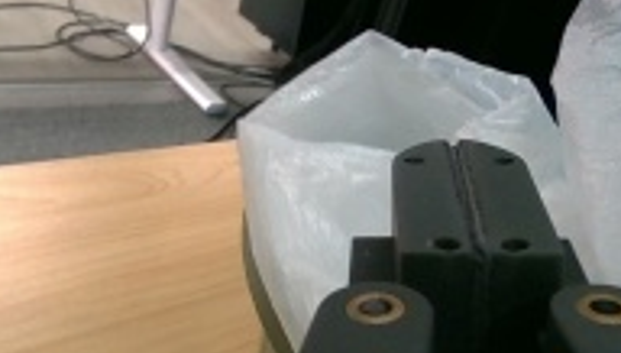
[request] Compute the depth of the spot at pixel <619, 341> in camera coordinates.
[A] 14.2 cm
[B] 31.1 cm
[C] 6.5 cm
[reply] [C]
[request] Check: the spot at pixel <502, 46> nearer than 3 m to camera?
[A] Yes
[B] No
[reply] [A]
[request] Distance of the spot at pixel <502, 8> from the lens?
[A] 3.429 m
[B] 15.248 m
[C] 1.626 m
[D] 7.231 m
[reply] [C]
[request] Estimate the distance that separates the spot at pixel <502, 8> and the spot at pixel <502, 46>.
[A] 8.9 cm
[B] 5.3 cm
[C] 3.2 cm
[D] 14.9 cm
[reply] [A]
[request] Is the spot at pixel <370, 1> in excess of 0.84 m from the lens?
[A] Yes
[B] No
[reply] [A]
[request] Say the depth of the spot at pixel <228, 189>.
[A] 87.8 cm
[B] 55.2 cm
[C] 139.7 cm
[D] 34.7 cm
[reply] [B]
